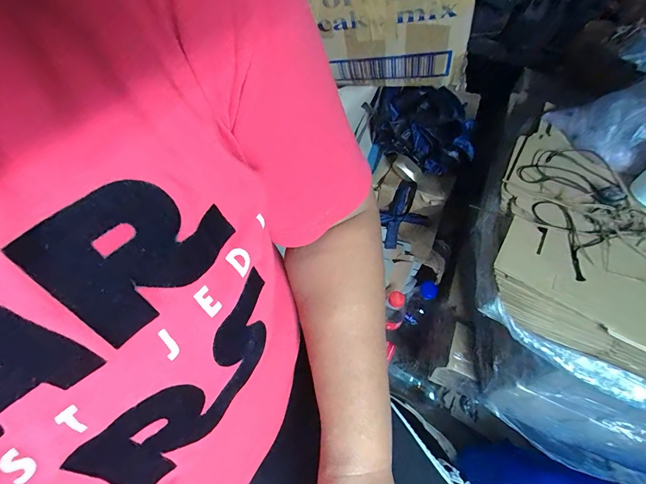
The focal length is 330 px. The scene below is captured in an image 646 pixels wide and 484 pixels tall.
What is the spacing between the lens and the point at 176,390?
143 mm

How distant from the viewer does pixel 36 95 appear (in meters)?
0.104

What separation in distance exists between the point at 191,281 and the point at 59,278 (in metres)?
0.044

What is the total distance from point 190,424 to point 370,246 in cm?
16.9

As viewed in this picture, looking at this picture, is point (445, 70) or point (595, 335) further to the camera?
point (445, 70)

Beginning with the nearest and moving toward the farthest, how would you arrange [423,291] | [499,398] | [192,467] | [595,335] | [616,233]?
[192,467] → [595,335] → [616,233] → [499,398] → [423,291]

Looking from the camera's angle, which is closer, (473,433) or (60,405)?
(60,405)

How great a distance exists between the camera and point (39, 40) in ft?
0.332

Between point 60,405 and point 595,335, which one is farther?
point 595,335

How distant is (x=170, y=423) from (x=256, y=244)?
0.091 meters

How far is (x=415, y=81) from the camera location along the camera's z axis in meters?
0.446

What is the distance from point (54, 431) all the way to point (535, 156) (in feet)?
1.768

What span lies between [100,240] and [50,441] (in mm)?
78

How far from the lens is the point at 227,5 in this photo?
0.133 meters

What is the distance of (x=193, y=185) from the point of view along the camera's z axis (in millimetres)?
144

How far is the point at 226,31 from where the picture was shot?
0.137 m

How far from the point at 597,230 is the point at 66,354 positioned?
50.0 centimetres

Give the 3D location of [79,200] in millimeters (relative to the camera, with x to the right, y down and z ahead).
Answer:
(-87, -15, 119)

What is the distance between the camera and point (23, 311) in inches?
4.52

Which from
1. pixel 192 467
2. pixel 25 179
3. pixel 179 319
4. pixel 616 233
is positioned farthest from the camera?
pixel 616 233

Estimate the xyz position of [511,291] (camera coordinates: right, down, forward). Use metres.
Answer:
(0.204, 0.053, 0.359)

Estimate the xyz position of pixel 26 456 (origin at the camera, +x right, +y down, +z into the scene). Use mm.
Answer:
(-109, 79, 122)

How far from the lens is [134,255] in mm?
130
